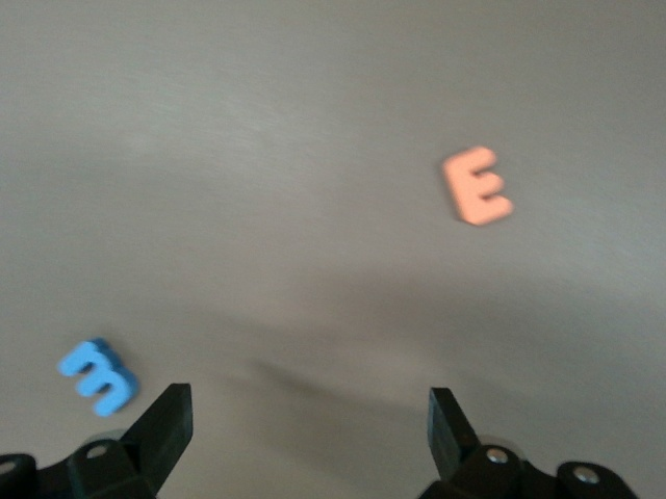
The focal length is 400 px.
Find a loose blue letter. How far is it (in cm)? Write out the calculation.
Location: (99, 373)
Endpoints: (75, 348), (125, 405)
Size in the image = √((125 − 75)² + (405 − 348)²) = 76 px
Actual size ≈ 3.9 cm
Depth = focal length × actual size / size in the image = 400 × 3.9 / 76 = 20.5 cm
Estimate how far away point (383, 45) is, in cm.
18.6
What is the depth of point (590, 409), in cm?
19.5
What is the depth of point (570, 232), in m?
0.188
